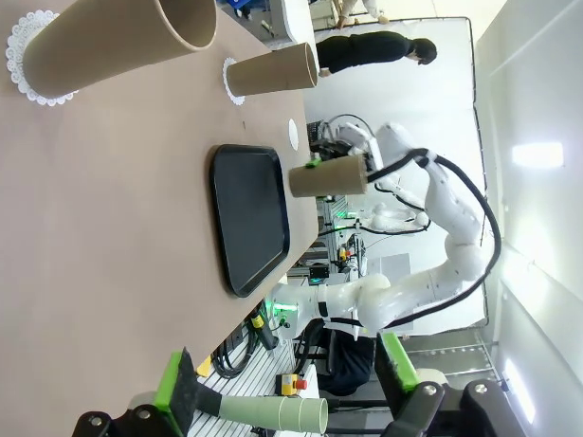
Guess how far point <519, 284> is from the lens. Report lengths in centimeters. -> approximately 301.9 centimeters
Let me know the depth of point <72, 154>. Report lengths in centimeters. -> approximately 26.9 centimeters
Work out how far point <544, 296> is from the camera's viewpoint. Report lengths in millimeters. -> approximately 2439 millimeters
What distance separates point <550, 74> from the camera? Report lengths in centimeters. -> approximately 200.5 centimeters
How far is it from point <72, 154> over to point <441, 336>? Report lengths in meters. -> approximately 4.726 meters
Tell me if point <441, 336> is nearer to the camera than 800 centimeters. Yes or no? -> yes
